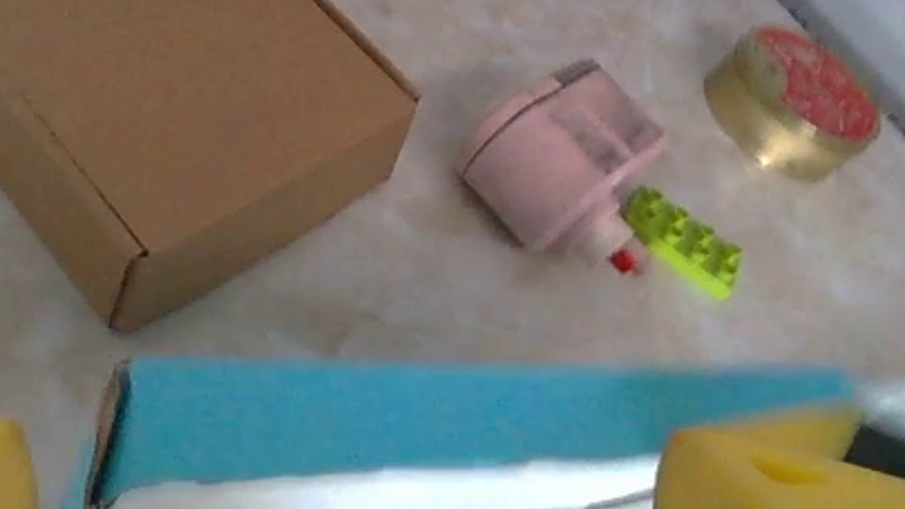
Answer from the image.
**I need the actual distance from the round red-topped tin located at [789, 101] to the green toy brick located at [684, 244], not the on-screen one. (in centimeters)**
13.6 centimeters

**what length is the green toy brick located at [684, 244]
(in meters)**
0.067 meters

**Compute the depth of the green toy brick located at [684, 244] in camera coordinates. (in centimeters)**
44.5 centimeters

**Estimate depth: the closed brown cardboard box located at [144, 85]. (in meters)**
0.326 meters

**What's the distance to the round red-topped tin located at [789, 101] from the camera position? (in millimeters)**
514 millimeters

